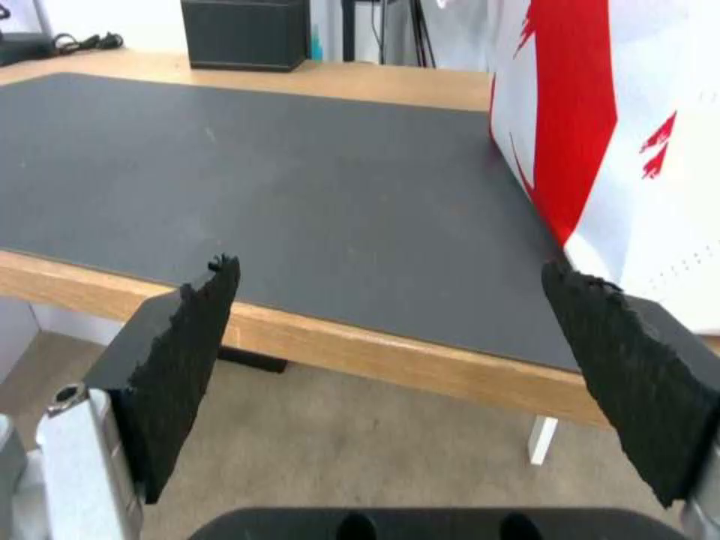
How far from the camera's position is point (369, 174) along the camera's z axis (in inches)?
15.53

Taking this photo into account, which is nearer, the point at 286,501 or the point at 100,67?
the point at 100,67

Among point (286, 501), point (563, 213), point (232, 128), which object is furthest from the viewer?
point (286, 501)

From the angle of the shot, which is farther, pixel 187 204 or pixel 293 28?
pixel 293 28

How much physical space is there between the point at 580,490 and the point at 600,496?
0.160ft

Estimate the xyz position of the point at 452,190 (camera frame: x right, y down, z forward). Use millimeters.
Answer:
(93, -65, 375)

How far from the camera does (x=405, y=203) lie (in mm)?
353

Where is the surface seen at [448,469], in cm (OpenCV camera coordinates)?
(25.3, 42.5, 106.8)

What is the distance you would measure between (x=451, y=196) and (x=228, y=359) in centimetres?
115.2

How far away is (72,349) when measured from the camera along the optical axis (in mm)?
1414

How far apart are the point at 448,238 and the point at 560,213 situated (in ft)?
0.286

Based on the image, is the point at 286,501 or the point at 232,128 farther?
the point at 286,501

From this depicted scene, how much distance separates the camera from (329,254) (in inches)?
11.42

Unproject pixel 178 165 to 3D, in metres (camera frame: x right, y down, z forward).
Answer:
(-0.196, -0.088, 0.390)

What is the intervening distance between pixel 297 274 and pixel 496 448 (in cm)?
104.6

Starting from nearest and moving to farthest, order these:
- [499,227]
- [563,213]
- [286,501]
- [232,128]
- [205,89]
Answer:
[563,213] < [499,227] < [232,128] < [205,89] < [286,501]

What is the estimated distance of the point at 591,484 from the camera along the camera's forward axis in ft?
3.471

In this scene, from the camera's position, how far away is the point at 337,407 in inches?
47.47

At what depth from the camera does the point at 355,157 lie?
421 millimetres

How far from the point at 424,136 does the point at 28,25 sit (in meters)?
1.061

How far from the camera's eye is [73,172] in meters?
0.371

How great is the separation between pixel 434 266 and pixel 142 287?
0.698 ft

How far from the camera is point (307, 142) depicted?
447mm
